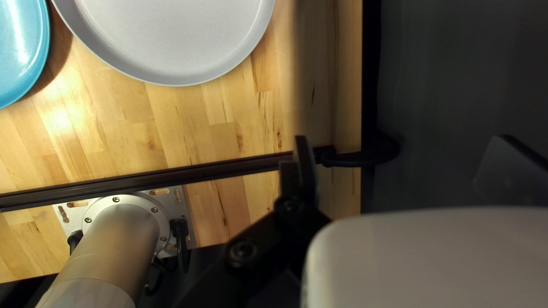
how far apart the point at x=424, y=32 and the point at x=444, y=128
In cm, please. Leave out the unit. 13.2
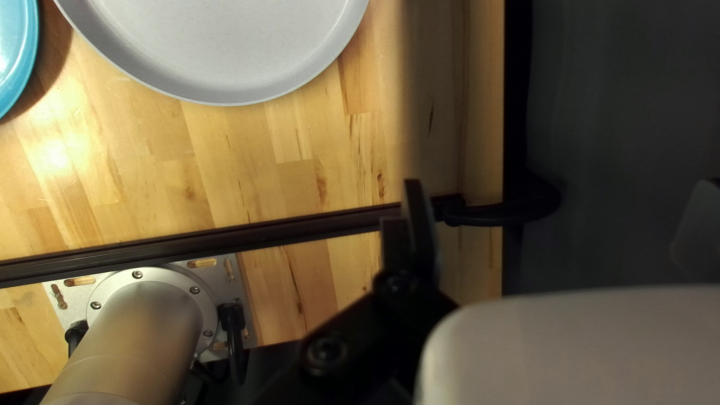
how far apart the point at x=530, y=252 and the point at x=153, y=118
In cm, please. Leave out the unit. 45.1
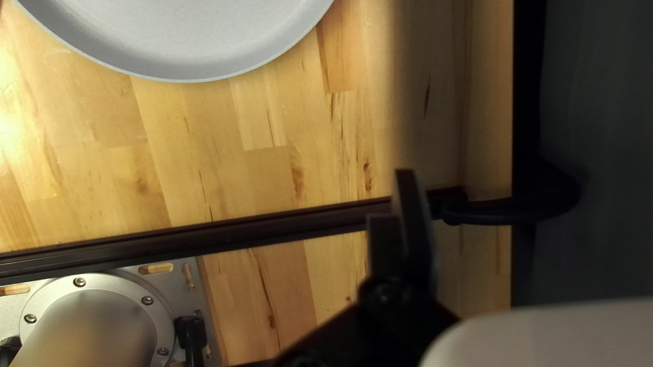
how far apart the point at x=17, y=18 and the point at x=571, y=188
In cm, please. Leave out the unit. 44.2
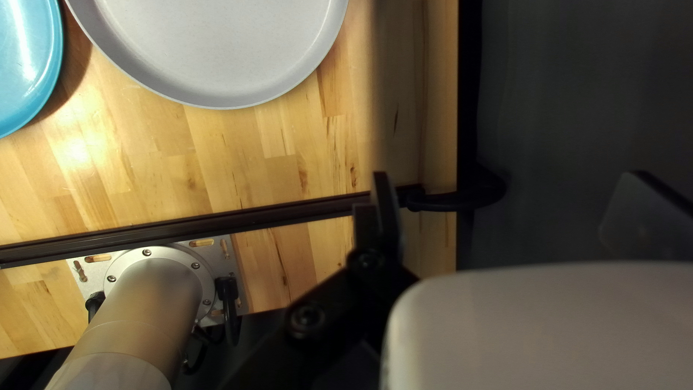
how far apart the point at x=393, y=103 and the point at x=647, y=220
In cm, please. Leave out the unit. 31.6
